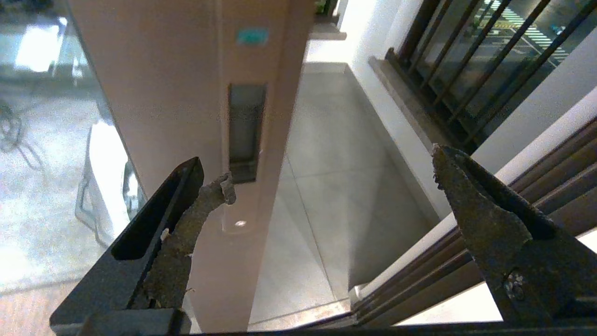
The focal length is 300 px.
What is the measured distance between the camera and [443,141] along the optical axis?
56.42 inches

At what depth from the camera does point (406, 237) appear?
138.1 cm

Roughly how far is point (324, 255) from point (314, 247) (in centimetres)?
5.3

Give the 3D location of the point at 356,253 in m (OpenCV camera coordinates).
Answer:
(0.239, 0.357, 1.291)

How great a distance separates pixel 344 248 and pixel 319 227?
140mm

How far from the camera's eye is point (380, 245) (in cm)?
133.4

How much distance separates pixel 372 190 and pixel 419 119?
1.407 ft

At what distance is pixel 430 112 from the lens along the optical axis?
154.4 centimetres

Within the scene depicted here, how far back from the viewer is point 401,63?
1.733 meters

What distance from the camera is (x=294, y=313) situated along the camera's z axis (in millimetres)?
1118

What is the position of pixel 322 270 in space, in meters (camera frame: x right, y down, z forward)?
(0.088, 0.408, 1.223)

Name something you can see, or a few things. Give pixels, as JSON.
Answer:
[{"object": "tiled balcony floor", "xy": [345, 186]}, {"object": "slot handle", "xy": [246, 130]}]

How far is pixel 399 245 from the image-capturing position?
1.351 metres

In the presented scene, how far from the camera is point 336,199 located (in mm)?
1418

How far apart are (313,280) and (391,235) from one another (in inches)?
16.74
